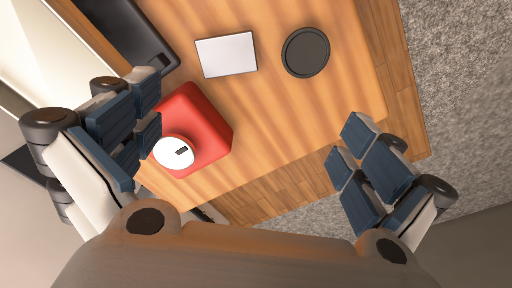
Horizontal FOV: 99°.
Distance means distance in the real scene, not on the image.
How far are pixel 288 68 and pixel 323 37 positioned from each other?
0.065 metres

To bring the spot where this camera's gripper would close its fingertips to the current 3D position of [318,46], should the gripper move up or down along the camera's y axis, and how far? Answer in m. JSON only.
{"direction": "up", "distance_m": 0.133}

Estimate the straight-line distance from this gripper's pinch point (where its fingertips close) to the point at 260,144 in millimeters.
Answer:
304

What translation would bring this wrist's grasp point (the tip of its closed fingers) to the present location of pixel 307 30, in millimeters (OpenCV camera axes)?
(76, -150, 167)

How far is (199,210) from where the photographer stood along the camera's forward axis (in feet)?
5.140

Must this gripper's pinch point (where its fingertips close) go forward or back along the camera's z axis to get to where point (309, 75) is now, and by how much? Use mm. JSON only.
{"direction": "forward", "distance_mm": 203}

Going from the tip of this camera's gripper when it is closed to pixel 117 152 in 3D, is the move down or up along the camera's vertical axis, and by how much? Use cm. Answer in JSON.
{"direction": "down", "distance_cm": 1.8}

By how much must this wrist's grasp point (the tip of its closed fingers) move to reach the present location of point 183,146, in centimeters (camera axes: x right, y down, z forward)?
(-10.7, 1.8, 17.8)

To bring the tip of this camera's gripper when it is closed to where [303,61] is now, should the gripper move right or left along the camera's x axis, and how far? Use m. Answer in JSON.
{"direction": "right", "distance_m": 0.076}

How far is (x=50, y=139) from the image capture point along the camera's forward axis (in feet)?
0.223

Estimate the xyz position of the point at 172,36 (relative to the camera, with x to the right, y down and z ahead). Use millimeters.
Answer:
(-129, -166, 337)

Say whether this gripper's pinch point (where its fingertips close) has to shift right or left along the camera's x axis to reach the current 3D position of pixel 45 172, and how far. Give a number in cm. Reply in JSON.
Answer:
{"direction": "left", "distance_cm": 7.0}

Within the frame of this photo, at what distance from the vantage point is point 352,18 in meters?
0.324

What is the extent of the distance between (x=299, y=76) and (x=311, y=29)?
6.8 centimetres

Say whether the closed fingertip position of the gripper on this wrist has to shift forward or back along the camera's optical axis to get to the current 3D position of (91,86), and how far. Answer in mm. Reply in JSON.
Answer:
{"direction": "back", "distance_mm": 55}

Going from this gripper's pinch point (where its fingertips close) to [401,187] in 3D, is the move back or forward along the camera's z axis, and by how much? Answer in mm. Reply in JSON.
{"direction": "back", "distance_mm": 51}

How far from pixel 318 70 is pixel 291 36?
0.224ft

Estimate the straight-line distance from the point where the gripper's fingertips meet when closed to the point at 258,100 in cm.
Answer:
25.7

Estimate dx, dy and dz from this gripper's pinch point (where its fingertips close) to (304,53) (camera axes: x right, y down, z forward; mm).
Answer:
(76, -125, 186)

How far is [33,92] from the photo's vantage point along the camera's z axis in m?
0.275
